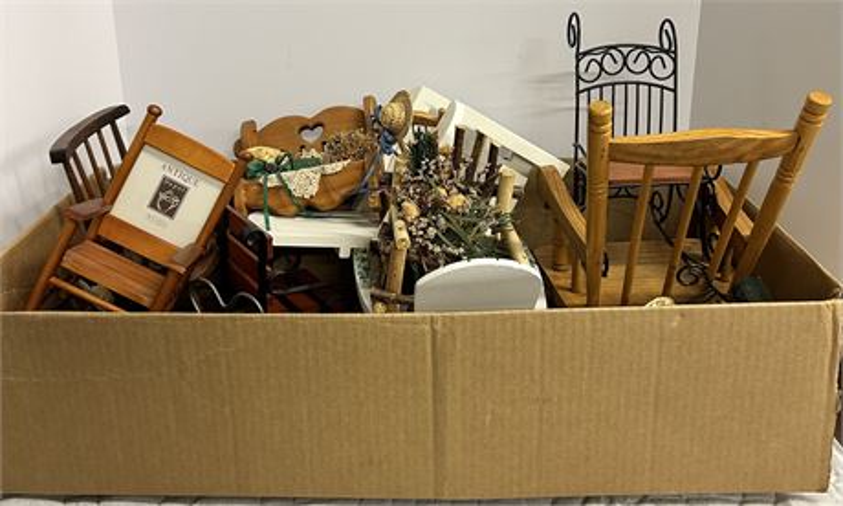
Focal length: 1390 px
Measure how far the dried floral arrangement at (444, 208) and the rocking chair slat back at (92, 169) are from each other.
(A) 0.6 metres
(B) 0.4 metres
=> (B)
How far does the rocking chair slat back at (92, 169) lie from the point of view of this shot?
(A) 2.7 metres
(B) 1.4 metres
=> (B)
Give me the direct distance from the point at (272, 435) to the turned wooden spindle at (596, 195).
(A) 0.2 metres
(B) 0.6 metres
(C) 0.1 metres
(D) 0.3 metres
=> (D)
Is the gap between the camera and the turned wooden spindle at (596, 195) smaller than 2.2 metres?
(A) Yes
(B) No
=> (A)
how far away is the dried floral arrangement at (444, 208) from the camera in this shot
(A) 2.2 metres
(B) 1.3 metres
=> (B)
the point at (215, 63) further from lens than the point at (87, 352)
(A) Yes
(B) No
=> (A)
